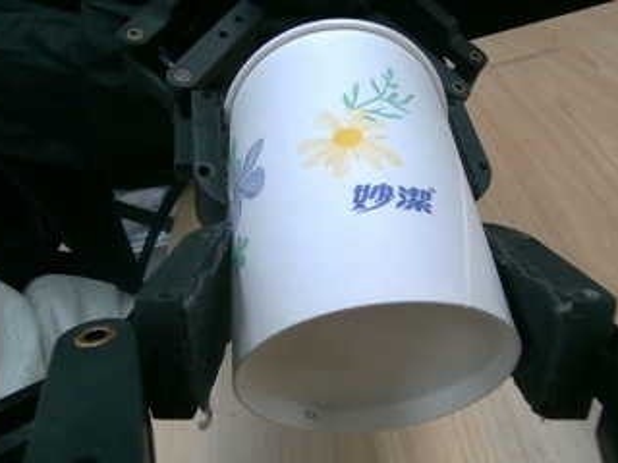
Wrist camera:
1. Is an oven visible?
No.
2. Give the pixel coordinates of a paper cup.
(365, 232)
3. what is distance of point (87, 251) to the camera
Approx. 48.0 centimetres.
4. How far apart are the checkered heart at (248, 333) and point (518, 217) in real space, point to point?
Can't see any checkered heart.
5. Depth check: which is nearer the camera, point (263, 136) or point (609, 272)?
Point (263, 136).
